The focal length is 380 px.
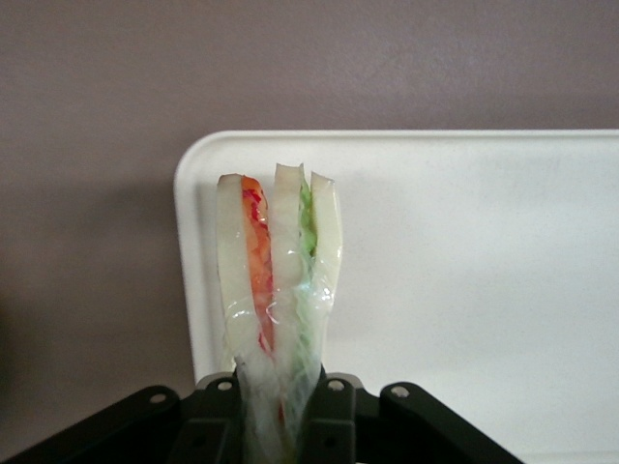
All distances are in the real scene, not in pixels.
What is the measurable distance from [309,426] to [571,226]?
0.775 ft

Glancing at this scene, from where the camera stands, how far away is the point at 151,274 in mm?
242

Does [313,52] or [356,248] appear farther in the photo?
[356,248]

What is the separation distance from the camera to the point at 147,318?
0.820 feet

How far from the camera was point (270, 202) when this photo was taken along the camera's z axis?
0.220 metres

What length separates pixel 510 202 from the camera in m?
0.240

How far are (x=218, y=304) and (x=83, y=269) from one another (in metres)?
0.088

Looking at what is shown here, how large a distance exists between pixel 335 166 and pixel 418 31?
8.9 centimetres

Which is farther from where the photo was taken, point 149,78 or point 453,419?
point 149,78

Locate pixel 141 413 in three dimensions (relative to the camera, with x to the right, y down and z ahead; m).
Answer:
(-0.048, 0.049, 0.105)

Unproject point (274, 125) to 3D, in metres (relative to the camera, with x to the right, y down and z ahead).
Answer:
(-0.022, -0.066, 0.221)

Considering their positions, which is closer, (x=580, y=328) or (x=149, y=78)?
(x=149, y=78)

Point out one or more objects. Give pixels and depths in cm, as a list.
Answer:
- sandwich (279, 280): 12.7 cm

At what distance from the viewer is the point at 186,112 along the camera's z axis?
0.217m

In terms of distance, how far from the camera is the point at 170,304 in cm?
24.8

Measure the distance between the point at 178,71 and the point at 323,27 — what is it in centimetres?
8.5

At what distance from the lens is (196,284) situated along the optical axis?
0.243 meters

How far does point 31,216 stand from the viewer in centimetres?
22.8
